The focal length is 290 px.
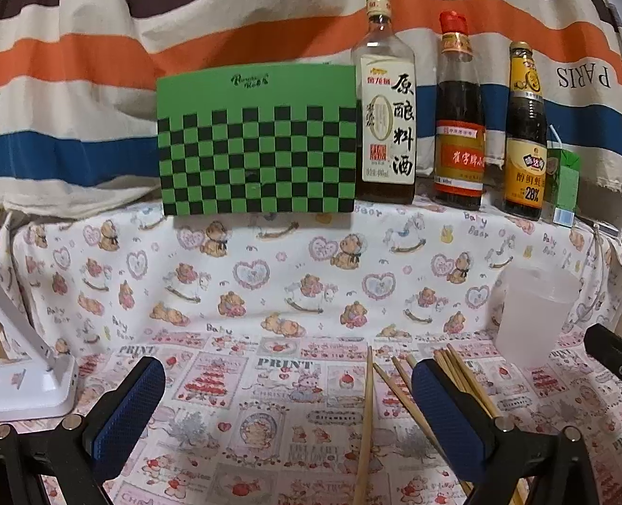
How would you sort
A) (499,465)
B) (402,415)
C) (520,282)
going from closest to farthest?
(499,465) < (402,415) < (520,282)

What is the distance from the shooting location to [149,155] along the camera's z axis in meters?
0.294

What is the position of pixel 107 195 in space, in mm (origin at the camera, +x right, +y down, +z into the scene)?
(-245, -76, 289)

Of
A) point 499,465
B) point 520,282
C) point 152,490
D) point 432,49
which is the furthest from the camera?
point 432,49

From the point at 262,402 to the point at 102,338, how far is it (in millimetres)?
257

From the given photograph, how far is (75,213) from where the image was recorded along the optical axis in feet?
0.844

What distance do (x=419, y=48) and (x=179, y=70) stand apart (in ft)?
0.918

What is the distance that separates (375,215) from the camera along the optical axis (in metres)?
0.275

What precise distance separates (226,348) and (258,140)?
207 mm

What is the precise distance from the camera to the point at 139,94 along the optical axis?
255 mm

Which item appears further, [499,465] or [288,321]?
[288,321]

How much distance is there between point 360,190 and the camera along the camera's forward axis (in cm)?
30.5

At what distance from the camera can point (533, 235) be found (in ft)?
0.927

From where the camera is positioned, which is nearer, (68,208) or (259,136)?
(259,136)

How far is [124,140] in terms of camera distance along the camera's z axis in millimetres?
267

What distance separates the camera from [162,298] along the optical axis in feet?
0.949

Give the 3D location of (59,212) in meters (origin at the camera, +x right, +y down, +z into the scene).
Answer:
(-0.290, -0.055, 0.245)

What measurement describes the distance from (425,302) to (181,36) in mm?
411

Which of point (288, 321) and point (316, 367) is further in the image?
point (288, 321)

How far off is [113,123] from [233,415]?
1.079ft

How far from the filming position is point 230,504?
0.401ft

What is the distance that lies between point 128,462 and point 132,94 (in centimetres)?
35.8

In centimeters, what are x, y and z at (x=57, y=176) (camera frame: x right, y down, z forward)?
(-29.2, -9.8, 23.9)
